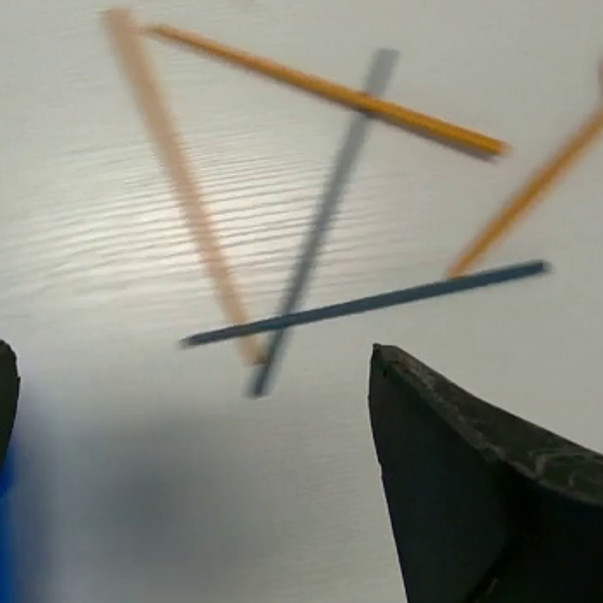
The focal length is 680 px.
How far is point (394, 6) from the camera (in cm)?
35.1
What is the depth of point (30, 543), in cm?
32.1
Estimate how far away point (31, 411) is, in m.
0.325
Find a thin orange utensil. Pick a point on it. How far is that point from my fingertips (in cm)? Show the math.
Where the fingertips would meet: pixel (189, 359), depth ≈ 14.9 cm
Thin orange utensil: pixel (382, 109), depth ≈ 34.1 cm
Forward = object depth − fingertip depth = 34.1 − 14.9 = 19.2 cm
Right of the fingertips ≈ 9.1 cm
Down from the fingertips ≈ -10.5 cm
Straight-line distance = √(forward² + right² + down²) = √(19.2² + 9.1² + (-10.5)²) = 23.7 cm
